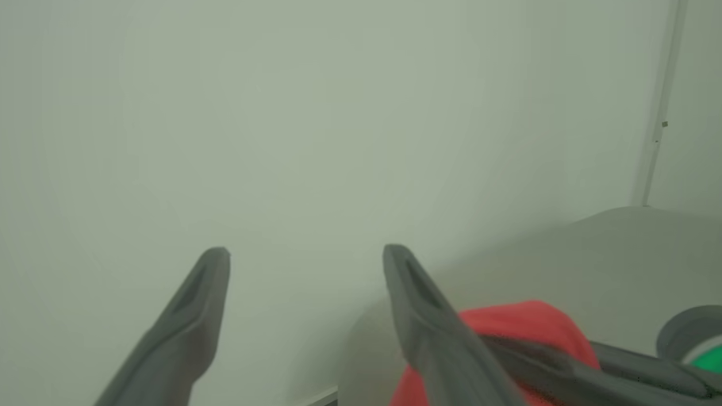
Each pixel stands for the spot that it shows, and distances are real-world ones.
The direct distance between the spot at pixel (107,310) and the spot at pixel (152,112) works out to 28 cm.
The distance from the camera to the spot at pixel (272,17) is 57 cm.
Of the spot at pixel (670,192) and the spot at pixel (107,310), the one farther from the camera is the spot at pixel (670,192).
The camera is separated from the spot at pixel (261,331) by 68 cm.
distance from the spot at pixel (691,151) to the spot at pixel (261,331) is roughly 112 cm
